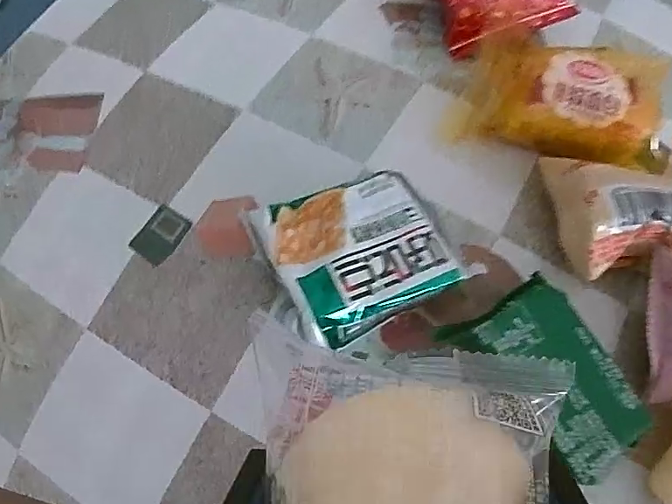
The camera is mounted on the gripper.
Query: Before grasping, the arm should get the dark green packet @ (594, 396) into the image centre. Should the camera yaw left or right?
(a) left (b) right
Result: (b)
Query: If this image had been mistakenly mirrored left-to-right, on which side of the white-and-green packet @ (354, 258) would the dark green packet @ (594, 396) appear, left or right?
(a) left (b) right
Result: (a)
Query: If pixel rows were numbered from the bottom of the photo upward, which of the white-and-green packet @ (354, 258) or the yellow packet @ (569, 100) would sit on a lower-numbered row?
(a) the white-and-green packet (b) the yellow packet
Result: (a)
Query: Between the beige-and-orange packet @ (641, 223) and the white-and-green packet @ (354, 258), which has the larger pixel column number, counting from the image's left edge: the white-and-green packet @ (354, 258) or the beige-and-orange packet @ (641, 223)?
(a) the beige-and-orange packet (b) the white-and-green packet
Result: (a)
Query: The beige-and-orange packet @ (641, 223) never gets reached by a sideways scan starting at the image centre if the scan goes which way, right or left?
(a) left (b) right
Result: (a)
